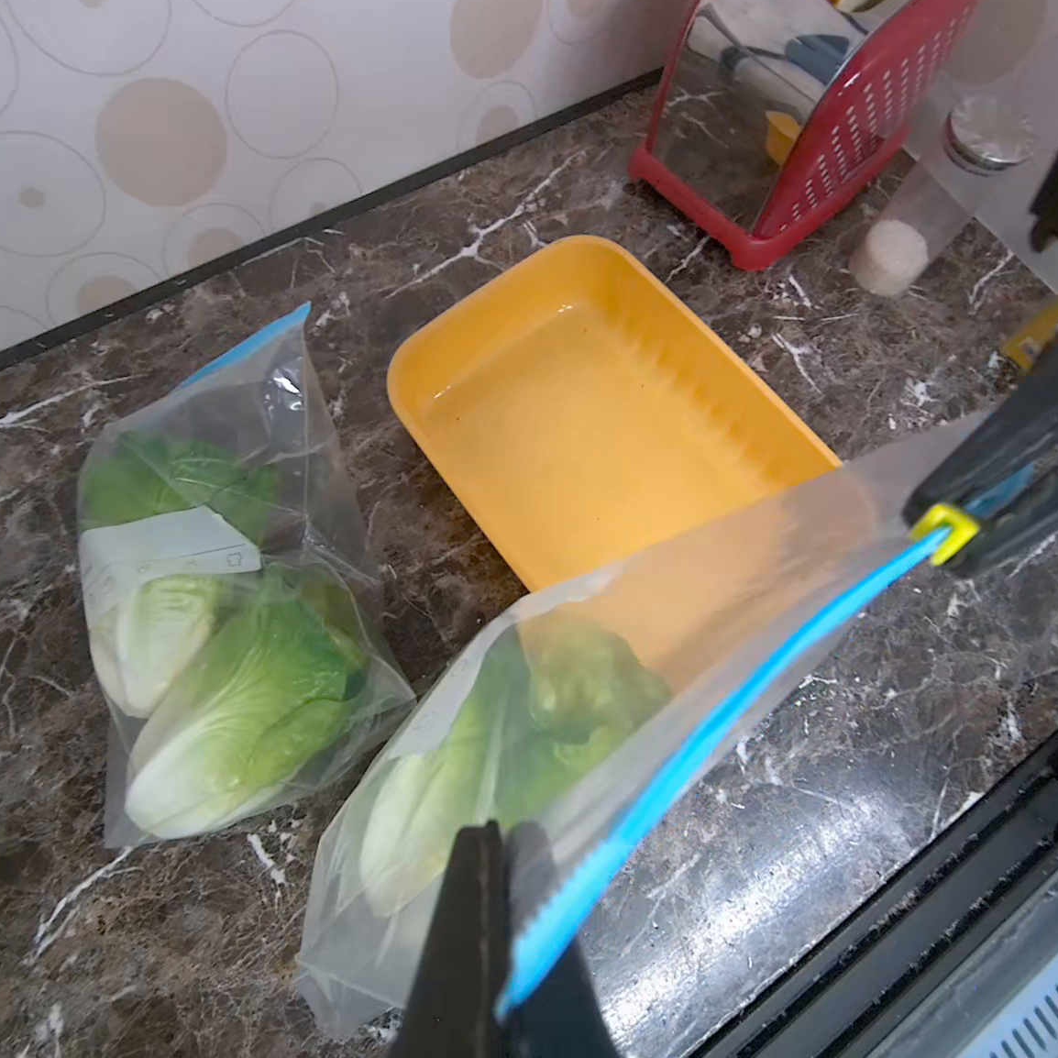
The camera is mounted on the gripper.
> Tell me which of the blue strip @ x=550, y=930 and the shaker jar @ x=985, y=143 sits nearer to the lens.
blue strip
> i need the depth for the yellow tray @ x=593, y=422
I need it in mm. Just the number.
552
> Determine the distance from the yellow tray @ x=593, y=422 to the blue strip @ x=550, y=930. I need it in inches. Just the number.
19.7
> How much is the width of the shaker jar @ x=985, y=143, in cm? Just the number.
6.4
